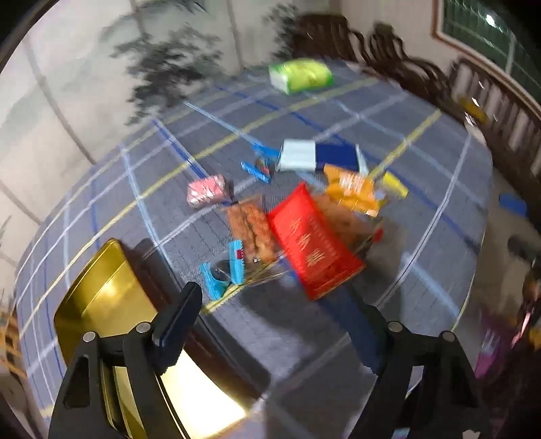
The pink packet at <208, 190> has a width of 3cm.
Between the white-and-blue packet at <318, 156> and the red lid, the one more in the foreground is the red lid.
